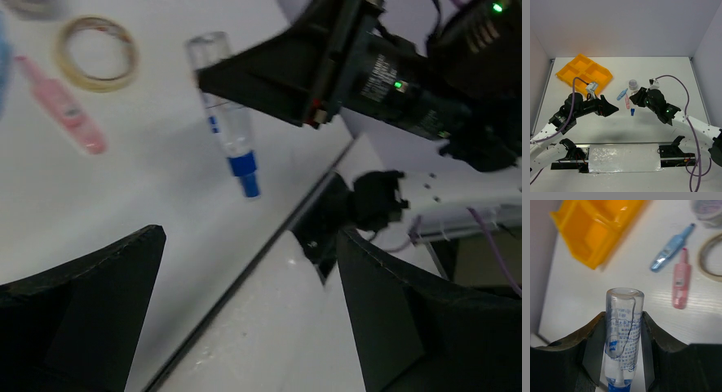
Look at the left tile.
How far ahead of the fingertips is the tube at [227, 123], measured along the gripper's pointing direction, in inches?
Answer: 4.5in
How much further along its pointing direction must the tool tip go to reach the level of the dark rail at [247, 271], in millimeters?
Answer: 124mm
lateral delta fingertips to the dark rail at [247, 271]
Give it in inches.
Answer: 0.5in left
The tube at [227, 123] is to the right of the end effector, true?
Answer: nope
